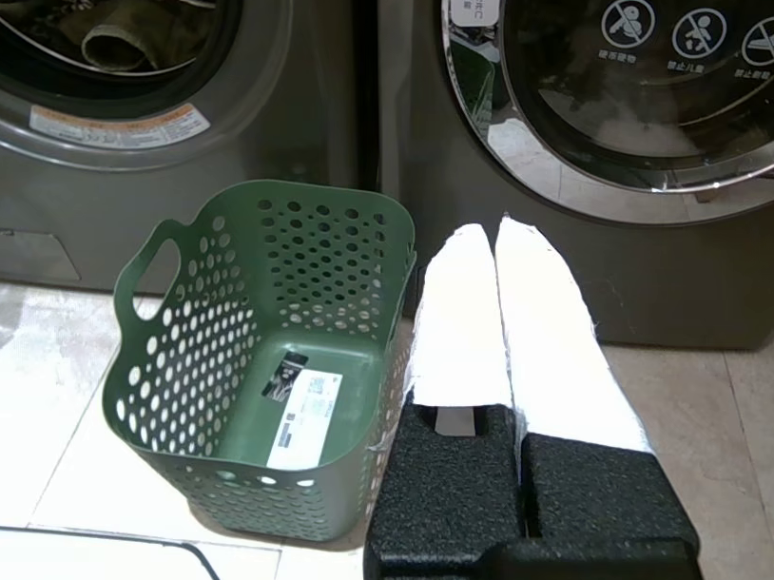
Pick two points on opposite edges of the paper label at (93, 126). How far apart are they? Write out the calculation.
Real size ≈ 24.5 cm
Edge pixels: (30, 128), (209, 125)
Size in the image = √((209 - 30)² + (128 - 125)²) = 179 px
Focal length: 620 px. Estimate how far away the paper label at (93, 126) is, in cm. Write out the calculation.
Distance = focal length · real size / size in the image = 620 · 24.5 / 179 = 84.9 cm
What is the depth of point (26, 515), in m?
0.788
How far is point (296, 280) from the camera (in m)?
0.928
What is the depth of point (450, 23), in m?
0.651
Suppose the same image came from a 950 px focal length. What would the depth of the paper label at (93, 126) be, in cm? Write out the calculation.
Distance = focal length · real size / size in the image = 950 · 24.5 / 179 = 130.0 cm
